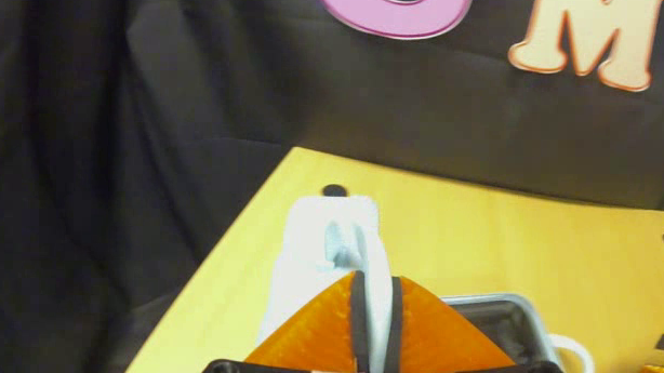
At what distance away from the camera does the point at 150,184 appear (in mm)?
817

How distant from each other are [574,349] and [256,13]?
2.670 feet

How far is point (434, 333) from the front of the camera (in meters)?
0.098

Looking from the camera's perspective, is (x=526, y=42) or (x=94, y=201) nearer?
(x=526, y=42)

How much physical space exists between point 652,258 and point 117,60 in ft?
4.143

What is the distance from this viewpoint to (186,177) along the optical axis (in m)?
0.865

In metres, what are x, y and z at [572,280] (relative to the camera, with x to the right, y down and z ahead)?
(0.413, 0.211, 0.489)

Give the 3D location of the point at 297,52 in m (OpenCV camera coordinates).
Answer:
(-0.069, -0.275, 0.589)

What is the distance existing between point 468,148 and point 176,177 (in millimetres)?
725

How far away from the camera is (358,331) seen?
10.1cm

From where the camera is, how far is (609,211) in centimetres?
63.8

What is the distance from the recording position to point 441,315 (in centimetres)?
10.8

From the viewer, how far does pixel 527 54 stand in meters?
0.480

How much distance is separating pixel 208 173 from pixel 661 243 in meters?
1.132

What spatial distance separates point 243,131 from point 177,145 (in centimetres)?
19.7

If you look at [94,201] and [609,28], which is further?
[94,201]

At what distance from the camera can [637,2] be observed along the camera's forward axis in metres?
0.343

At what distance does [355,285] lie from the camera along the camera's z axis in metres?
0.130

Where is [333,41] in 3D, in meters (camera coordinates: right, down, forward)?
(-0.003, -0.286, 0.558)

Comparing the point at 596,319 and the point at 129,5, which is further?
the point at 129,5

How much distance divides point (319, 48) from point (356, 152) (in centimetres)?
26.2
